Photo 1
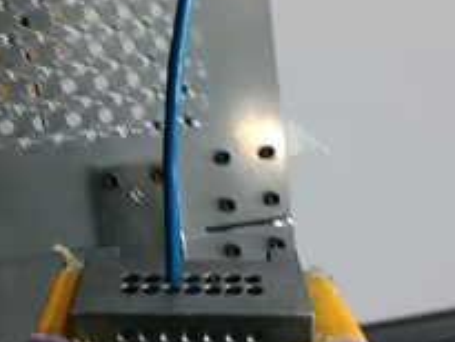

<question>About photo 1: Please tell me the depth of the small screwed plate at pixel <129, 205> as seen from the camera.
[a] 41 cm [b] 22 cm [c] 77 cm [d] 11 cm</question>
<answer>[a] 41 cm</answer>
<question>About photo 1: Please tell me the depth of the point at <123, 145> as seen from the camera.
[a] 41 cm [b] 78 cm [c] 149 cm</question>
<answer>[a] 41 cm</answer>
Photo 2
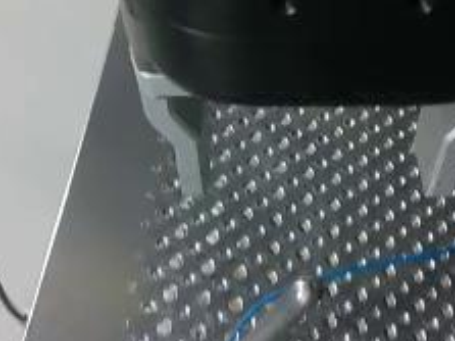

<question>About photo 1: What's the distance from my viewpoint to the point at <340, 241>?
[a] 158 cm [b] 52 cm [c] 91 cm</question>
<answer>[b] 52 cm</answer>
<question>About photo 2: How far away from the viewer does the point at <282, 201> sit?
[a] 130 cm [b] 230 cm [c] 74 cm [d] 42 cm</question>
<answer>[d] 42 cm</answer>
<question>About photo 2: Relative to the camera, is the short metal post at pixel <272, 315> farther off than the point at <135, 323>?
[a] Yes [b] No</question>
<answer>[b] No</answer>
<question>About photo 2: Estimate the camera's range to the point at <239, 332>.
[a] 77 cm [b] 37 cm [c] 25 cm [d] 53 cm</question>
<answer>[b] 37 cm</answer>
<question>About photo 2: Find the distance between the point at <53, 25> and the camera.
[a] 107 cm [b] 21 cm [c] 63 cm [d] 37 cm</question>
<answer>[a] 107 cm</answer>
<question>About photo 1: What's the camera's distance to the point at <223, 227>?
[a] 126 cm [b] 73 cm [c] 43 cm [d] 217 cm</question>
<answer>[c] 43 cm</answer>
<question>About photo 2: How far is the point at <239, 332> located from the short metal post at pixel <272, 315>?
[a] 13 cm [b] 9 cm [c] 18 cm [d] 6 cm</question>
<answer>[a] 13 cm</answer>
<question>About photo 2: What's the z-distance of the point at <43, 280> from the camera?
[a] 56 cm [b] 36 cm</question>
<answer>[b] 36 cm</answer>
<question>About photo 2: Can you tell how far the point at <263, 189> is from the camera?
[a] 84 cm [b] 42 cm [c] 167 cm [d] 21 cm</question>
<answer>[b] 42 cm</answer>
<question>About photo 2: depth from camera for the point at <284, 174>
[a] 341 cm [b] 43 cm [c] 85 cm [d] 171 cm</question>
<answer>[b] 43 cm</answer>
